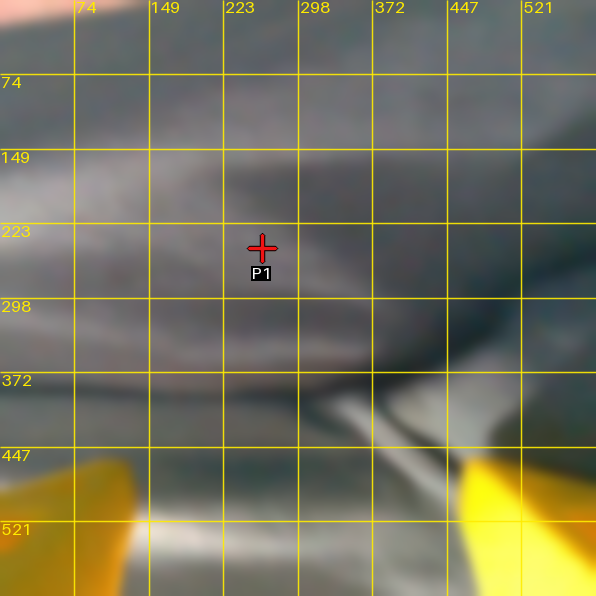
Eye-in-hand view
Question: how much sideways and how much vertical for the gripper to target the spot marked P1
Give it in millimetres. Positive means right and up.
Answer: (-8, 29)

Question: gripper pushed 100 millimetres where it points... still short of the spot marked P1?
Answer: no

